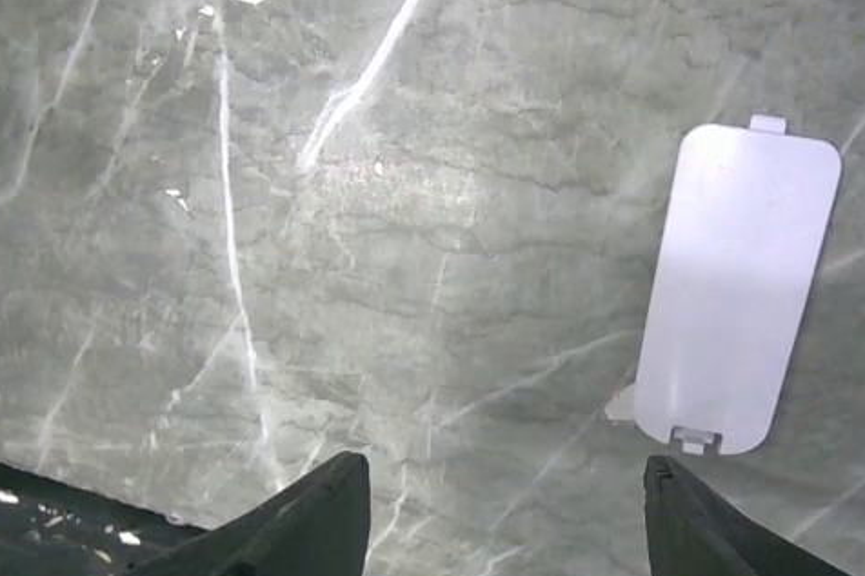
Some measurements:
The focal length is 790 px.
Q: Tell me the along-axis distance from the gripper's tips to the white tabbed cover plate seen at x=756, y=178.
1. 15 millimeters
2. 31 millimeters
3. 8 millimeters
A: 2
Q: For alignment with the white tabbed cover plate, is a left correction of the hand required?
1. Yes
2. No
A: 2
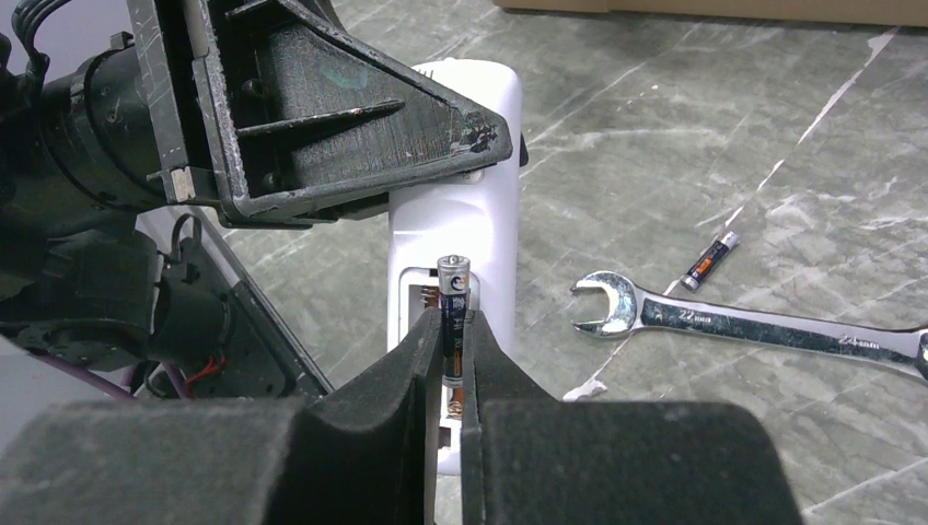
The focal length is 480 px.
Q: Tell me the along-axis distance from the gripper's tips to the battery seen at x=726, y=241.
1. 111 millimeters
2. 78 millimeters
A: 1
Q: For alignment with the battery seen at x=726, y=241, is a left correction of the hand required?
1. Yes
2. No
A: 2
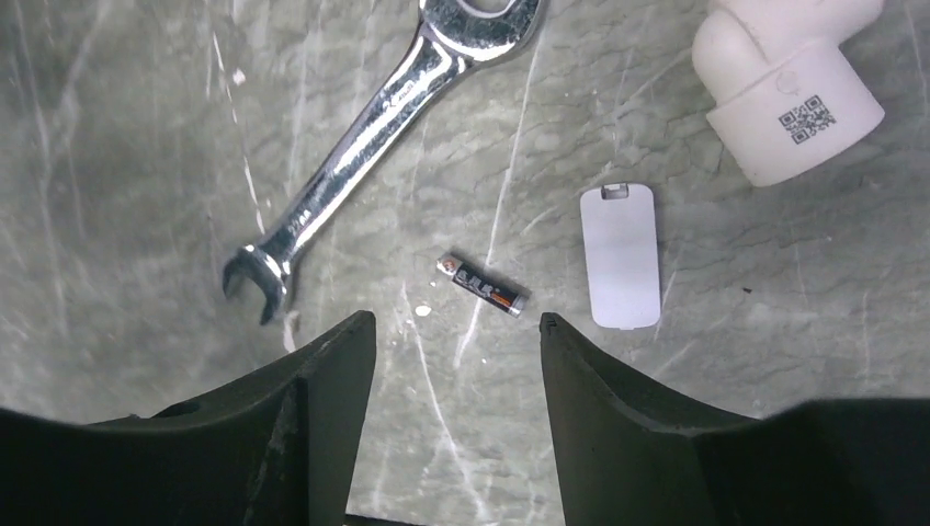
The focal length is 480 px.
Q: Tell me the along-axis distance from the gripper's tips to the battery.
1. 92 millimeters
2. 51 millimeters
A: 2
